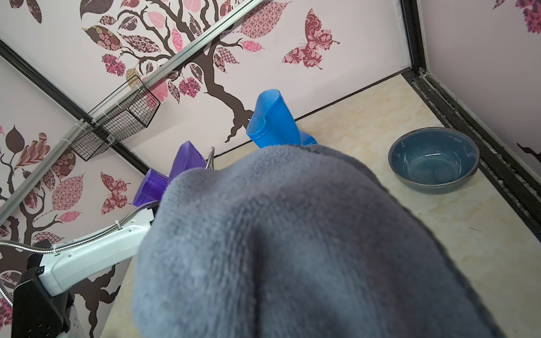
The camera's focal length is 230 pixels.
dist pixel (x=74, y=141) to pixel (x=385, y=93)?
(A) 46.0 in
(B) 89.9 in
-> (A) 46.0 in
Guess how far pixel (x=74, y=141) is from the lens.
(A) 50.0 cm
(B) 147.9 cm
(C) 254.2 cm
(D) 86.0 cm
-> (D) 86.0 cm
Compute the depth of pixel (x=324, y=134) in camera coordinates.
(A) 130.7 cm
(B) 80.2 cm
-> (B) 80.2 cm
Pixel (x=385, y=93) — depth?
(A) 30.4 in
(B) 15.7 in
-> (A) 30.4 in
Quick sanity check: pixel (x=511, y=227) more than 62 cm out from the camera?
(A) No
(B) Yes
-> (A) No
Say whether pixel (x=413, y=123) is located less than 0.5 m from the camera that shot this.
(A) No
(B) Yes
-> (A) No
